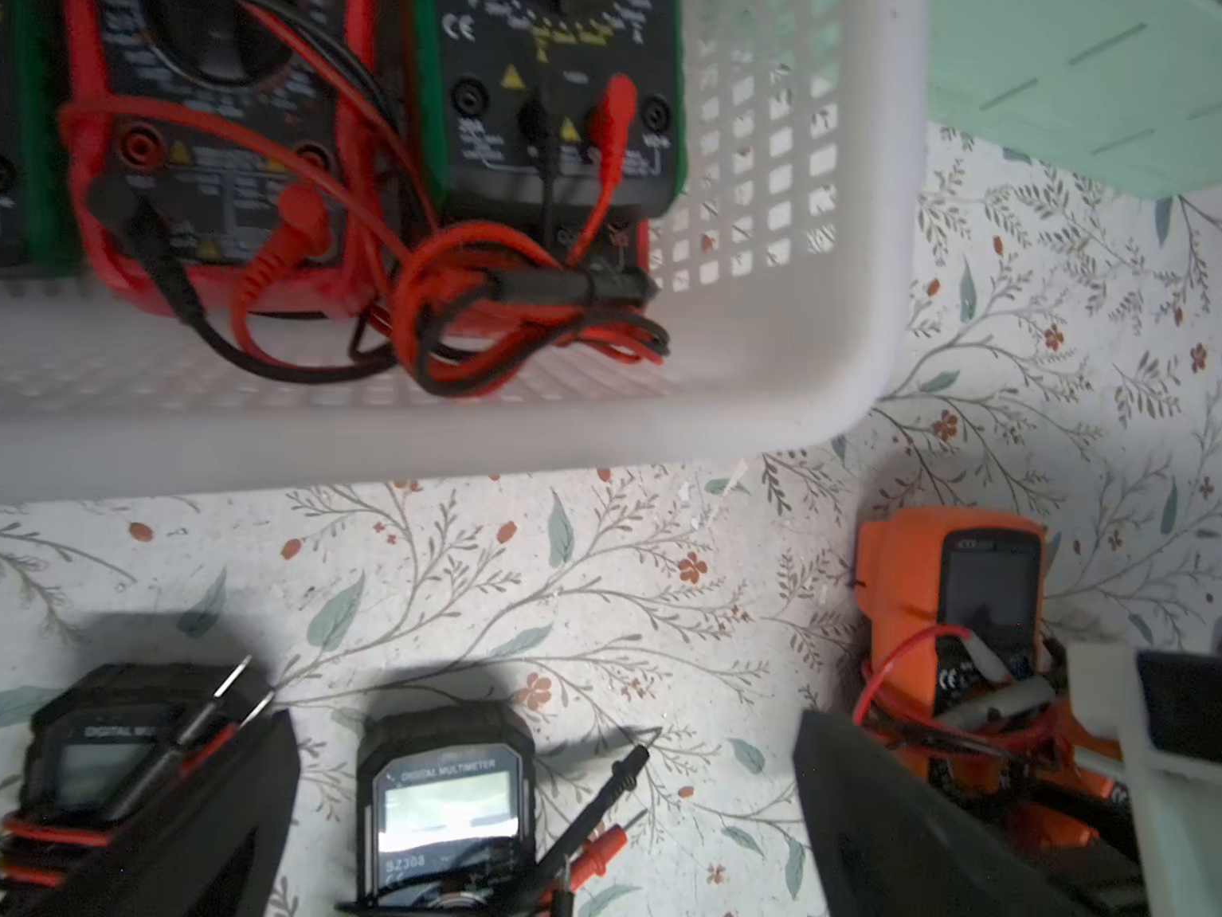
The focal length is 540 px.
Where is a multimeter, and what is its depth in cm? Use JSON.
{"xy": [446, 766], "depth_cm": 19.2}
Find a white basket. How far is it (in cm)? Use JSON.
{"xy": [812, 25], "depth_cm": 15.3}
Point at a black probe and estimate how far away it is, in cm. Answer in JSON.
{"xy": [159, 766], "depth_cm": 15.9}
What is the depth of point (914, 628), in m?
0.239
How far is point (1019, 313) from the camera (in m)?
0.291
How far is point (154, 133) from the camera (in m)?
0.137
